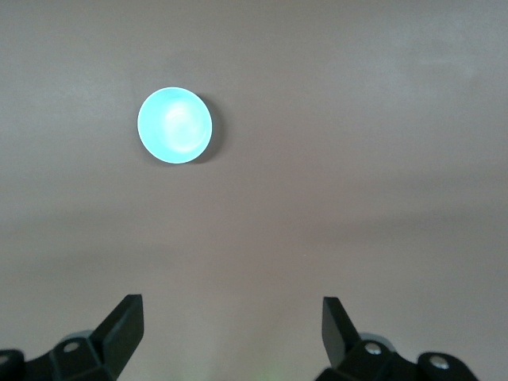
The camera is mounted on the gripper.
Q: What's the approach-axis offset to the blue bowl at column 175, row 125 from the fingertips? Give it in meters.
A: approx. 0.386 m
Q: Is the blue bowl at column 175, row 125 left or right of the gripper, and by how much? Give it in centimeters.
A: 12.4 cm to the left
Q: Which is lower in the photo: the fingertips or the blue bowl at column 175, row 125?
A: the fingertips
